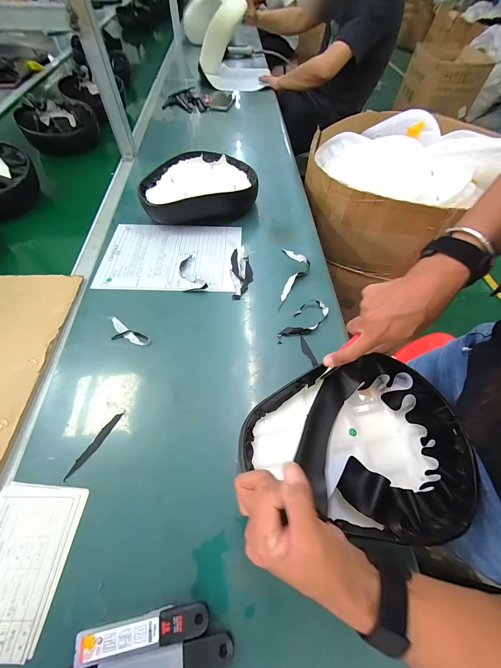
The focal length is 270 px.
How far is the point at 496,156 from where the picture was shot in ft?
2.261

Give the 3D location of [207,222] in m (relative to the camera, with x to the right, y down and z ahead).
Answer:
(-0.104, -0.268, 0.655)

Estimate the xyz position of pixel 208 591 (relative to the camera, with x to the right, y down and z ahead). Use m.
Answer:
(-0.045, 0.280, 0.296)

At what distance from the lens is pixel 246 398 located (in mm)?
425

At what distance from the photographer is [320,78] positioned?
104.3 cm

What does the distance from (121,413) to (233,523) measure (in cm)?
21.7

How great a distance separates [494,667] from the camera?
178 mm

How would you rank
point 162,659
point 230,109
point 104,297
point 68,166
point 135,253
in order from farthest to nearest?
1. point 230,109
2. point 68,166
3. point 135,253
4. point 104,297
5. point 162,659

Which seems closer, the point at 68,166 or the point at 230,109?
the point at 68,166

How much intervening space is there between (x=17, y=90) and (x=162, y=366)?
149.5 cm

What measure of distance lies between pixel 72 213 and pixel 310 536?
1200 mm

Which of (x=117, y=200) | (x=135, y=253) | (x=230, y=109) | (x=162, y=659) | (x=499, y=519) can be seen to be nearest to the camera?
(x=162, y=659)

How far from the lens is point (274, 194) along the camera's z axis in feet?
2.524

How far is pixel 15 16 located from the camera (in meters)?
0.619

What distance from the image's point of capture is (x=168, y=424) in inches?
15.86

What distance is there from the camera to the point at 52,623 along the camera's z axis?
0.281 meters

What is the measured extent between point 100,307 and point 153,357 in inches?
6.14

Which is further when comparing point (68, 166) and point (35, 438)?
point (68, 166)

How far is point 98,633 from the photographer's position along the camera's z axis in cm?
27.1

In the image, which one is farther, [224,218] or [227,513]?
[224,218]

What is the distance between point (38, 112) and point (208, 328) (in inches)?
39.17

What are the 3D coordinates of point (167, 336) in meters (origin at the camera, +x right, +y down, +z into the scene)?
(-0.145, 0.005, 0.474)
